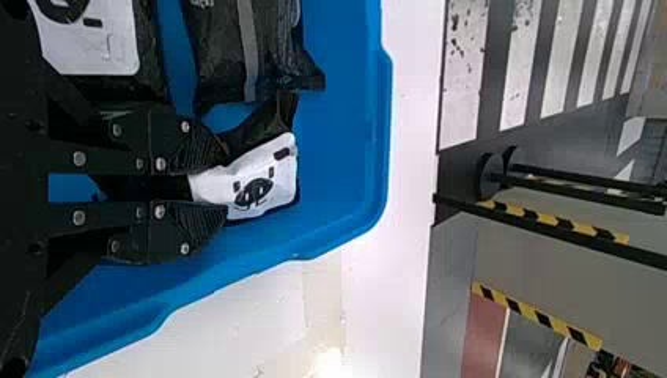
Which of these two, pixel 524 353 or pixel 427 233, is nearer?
pixel 427 233

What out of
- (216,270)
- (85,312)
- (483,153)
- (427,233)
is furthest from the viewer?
(483,153)

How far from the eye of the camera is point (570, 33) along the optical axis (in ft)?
9.024

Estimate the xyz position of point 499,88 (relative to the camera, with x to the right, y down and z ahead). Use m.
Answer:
(1.044, -0.623, 2.135)

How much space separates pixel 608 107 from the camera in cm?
414.3

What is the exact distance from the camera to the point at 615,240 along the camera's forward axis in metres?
1.787

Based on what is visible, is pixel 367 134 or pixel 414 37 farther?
pixel 414 37

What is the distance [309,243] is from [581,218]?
92.37 inches

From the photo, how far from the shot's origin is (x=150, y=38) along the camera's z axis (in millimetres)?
170

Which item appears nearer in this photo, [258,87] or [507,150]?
[258,87]

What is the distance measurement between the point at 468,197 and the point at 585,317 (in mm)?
958

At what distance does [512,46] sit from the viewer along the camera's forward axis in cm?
211.8

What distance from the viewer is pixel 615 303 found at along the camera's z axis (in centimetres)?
185.9

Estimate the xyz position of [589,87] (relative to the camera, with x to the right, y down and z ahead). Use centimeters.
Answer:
(259.4, -102.1, 342.7)

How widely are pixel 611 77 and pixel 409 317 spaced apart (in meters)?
4.890

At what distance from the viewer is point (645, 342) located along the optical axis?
1.798 meters

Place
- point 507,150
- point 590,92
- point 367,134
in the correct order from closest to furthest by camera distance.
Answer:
point 367,134 → point 507,150 → point 590,92

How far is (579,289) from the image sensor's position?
198.3 centimetres

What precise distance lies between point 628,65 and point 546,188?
3.804m

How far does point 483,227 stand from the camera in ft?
7.756

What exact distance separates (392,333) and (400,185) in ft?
0.665

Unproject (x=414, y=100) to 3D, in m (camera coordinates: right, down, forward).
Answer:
(0.087, -0.094, 0.366)

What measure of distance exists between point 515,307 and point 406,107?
7.989ft
